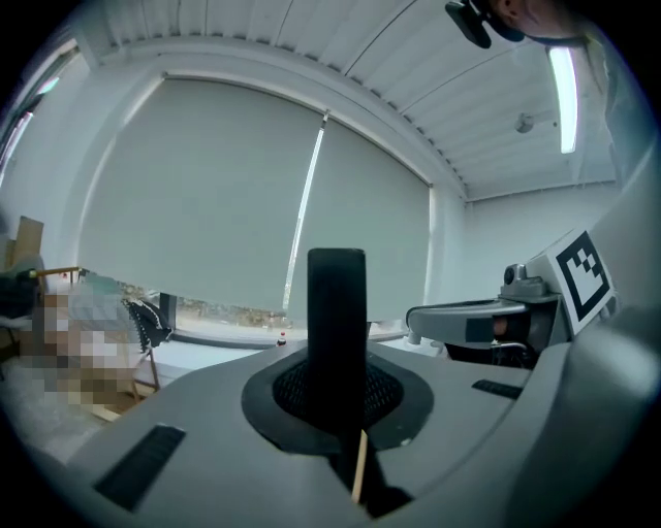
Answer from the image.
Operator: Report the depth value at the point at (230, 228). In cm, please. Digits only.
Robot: 97.4
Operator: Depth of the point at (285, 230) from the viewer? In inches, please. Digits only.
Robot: 45.6
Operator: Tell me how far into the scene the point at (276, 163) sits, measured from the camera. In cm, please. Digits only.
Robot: 109.8
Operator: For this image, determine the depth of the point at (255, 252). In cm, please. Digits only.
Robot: 106.0
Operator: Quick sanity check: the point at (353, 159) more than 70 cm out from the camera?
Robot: yes
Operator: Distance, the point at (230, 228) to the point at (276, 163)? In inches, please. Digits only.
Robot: 24.8
